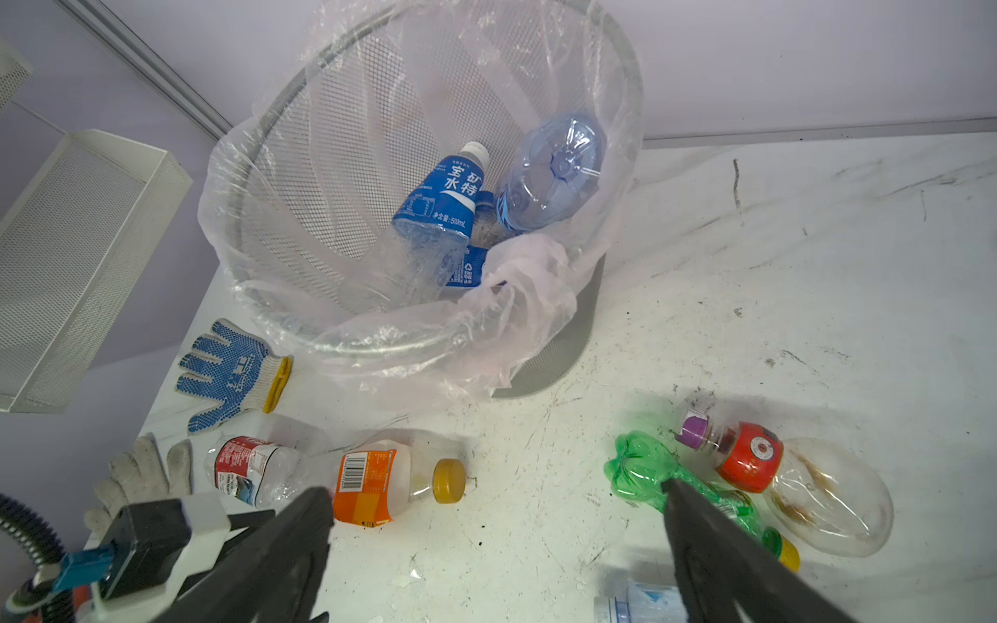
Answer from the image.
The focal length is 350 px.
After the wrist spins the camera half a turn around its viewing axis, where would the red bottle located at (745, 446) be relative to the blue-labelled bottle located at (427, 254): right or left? left
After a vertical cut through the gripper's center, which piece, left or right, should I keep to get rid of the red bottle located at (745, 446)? left
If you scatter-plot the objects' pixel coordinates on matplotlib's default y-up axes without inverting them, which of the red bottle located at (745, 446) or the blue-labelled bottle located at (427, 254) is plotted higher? the red bottle
